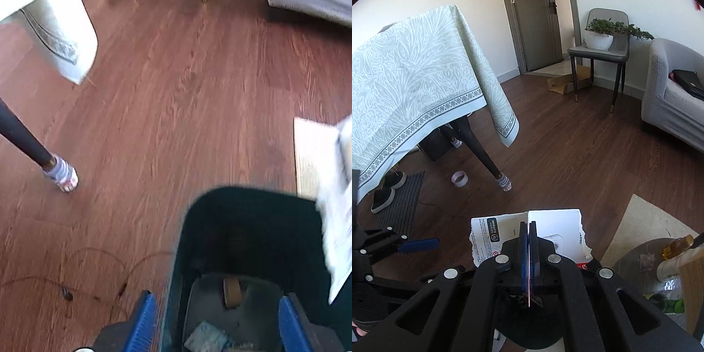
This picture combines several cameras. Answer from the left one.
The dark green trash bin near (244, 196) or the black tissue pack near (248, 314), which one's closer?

the dark green trash bin

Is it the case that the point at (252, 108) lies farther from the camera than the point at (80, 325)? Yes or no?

yes

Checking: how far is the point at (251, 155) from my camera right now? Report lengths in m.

0.67 meters

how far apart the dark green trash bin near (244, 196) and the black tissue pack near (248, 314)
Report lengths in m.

0.29 meters

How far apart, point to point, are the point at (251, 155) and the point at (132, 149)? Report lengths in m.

0.27 meters

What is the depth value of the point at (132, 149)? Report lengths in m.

0.68 meters

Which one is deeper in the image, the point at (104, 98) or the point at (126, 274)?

the point at (104, 98)

